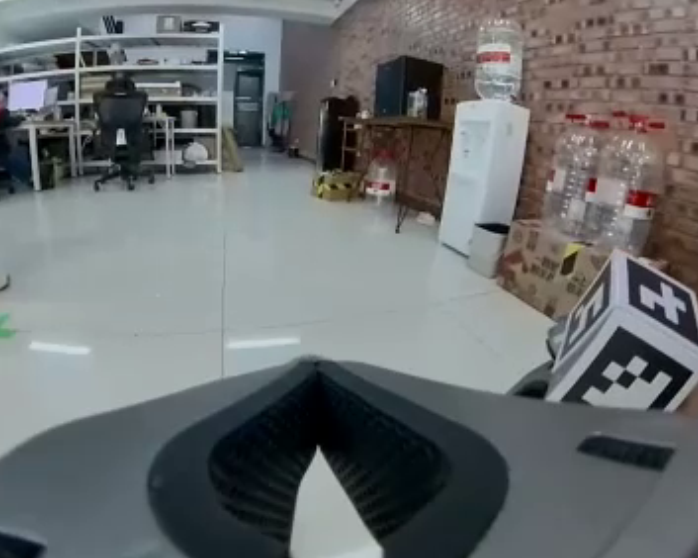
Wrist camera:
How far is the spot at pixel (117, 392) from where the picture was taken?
Approx. 622 millimeters.
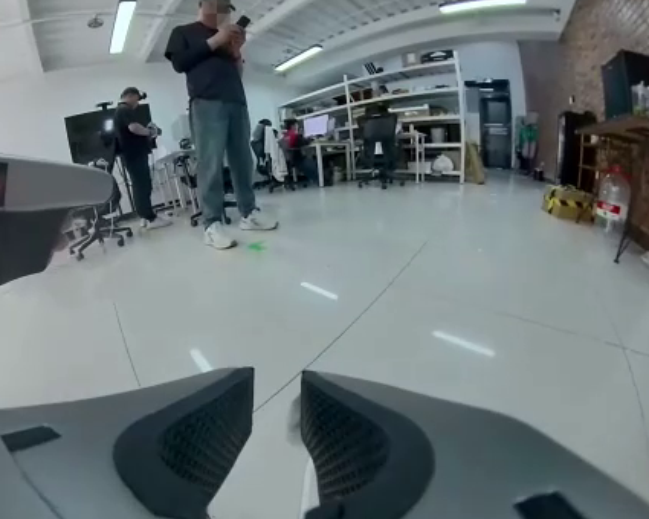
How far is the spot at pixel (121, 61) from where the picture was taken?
Approx. 2119 millimeters.
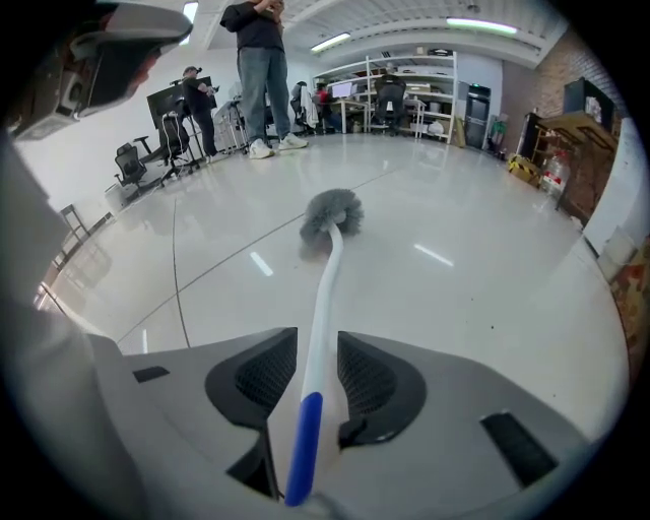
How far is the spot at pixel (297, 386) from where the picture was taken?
Approx. 106 millimeters.
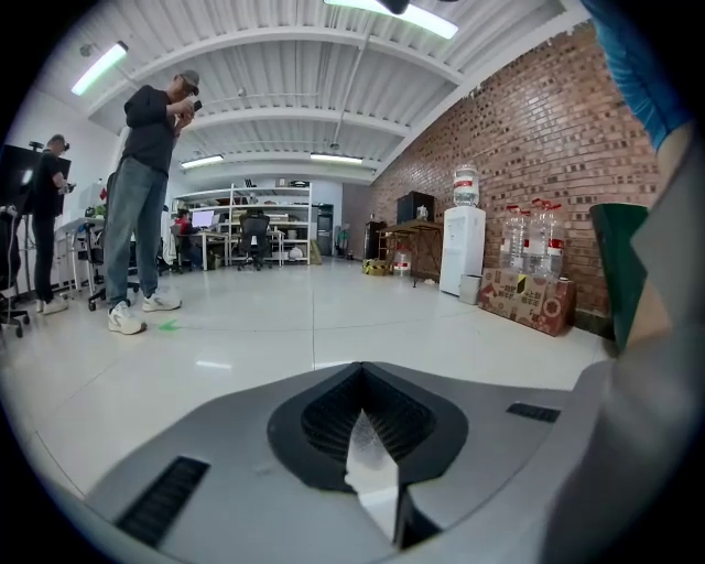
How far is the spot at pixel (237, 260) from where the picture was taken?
Approx. 3643 millimeters.
